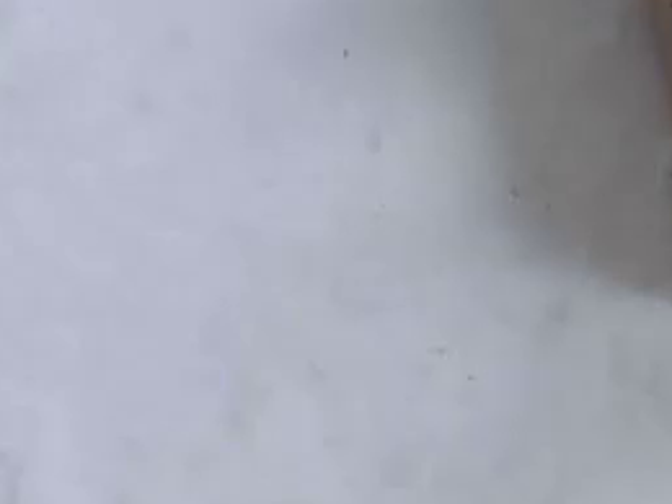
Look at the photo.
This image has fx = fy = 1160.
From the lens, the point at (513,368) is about 19cm away.
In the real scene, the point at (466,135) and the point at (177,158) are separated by 5cm, point to point.
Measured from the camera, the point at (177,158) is 23cm away.
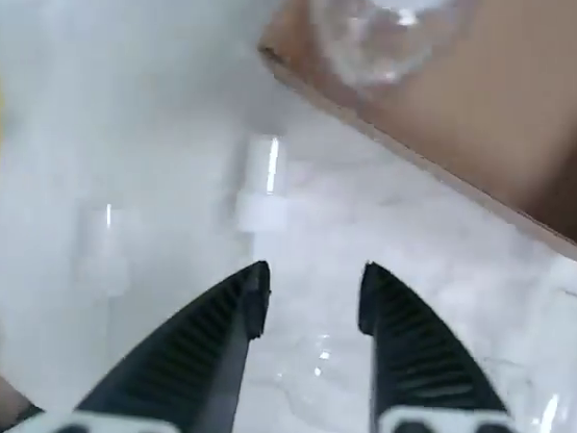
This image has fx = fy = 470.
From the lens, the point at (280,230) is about 21cm away.
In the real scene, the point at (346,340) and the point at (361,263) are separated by 4cm, point to point.
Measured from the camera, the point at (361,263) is 21cm away.
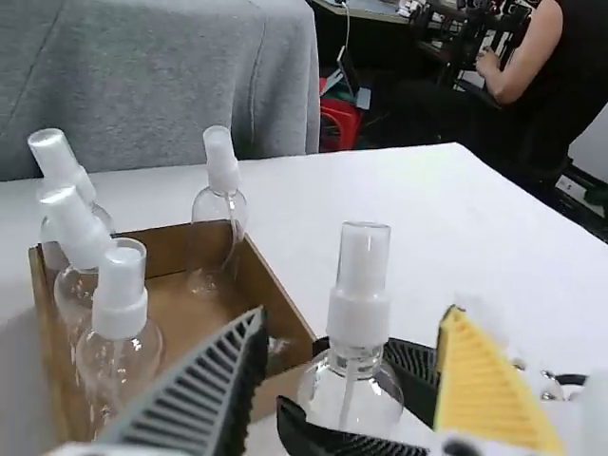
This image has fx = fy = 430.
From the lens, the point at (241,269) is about 37cm away.
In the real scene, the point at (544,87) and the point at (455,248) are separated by 134cm, point to point.
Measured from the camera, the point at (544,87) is 153cm away.
